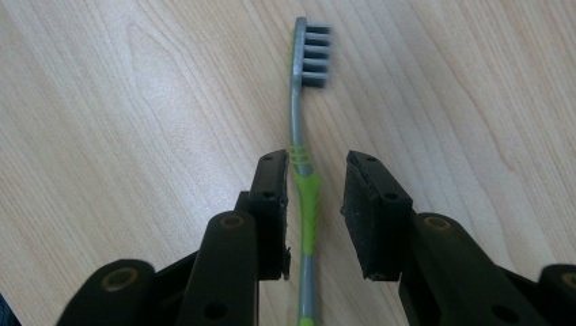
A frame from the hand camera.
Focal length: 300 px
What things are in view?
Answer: Toothbrush, black gripper jaws, wood-grain surface
Please give distance of the toothbrush at (304, 177) from the spot at (309, 247).
Answer: 3.5cm.
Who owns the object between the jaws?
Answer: Can't tell from the photo.
Give me the depth of the spot at (309, 247).
Answer: 14.2cm.
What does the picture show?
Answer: A green and grey toothbrush lies on a light wood-grain surface between the two black jaws of a gripper.
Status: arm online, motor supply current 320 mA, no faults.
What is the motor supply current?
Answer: The motor supply current is 320 mA.
In terms of depth, which comes first from the camera: the spot at (192, 306) or the spot at (84, 22)?
Answer: The spot at (192, 306).
